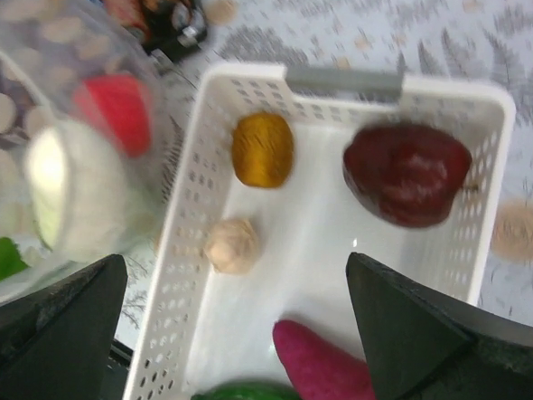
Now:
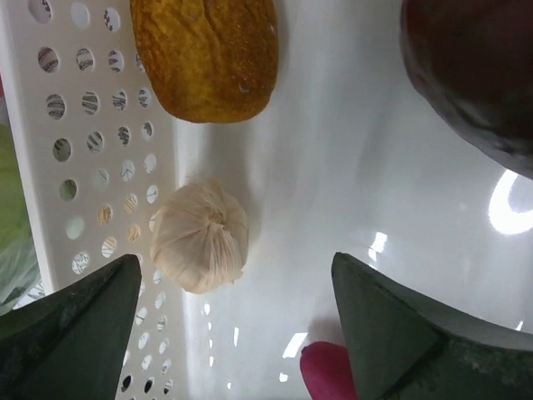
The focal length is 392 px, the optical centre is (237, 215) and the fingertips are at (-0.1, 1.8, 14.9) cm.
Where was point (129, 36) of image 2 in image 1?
[227, 142]
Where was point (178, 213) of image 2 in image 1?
[226, 226]
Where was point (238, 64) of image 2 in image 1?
[277, 161]
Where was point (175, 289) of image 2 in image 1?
[206, 272]
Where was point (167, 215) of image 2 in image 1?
[219, 227]
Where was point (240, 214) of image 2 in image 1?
[256, 237]
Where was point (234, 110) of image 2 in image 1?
[270, 180]
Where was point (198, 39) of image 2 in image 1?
[263, 148]
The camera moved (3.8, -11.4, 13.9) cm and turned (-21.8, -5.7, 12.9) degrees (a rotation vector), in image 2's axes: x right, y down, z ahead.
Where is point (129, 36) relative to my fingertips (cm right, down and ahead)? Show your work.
Same point in image 1: (227, 142)
Lens distortion: small
Without the rotation = (227, 142) rotated by (21.8, 5.7, -12.9) degrees = (230, -32)
Parallax in x = 230 - 129 = 101 px
Pixels from centre = 230 - 237 = -7 px
Depth = (focal length * move right - pixels from centre * move ahead) / parallax = (392 * 3.8 - (-7) * 13.9) / 101 = (1489.6 - (-97.3)) / 101 = 1586.9 / 101 = 15.7 cm
Right of the camera = (x - centre x) * depth / focal length = (129 - 237) * 15.7 / 392 = -4.3 cm
Down from the camera = (y - centre y) * depth / focal length = (36 - 215) * 15.7 / 392 = -7.2 cm
From the fingertips = (right, down, depth) - fingertips = (-4.3, -7.2, 15.7) - (-0.1, 1.8, 14.9) = (-4.2, -9.0, 0.8) cm
Between the fingers? no
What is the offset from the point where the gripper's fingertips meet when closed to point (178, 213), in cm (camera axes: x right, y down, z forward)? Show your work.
Same point in image 1: (226, 226)
Lens distortion: small
Without the rotation = (226, 226) rotated by (21.8, 5.7, -12.9) degrees = (251, 70)
Parallax in y = 70 - 213 = -143 px
Pixels from centre = 70 - 215 = -145 px
Depth = (focal length * move down - pixels from centre * move ahead) / parallax = (392 * (-11.4) - (-145) * 13.9) / (-143) = (-4468.8 - (-2015.5)) / (-143) = -2453.3 / (-143) = 17.2 cm
Right of the camera = (x - centre x) * depth / focal length = (178 - 237) * 17.2 / 392 = -2.6 cm
Down from the camera = (y - centre y) * depth / focal length = (213 - 215) * 17.2 / 392 = -0.1 cm
From the fingertips = (right, down, depth) - fingertips = (-2.6, -0.1, 17.2) - (-0.1, 1.8, 14.9) = (-2.5, -1.9, 2.3) cm
Between the fingers? no
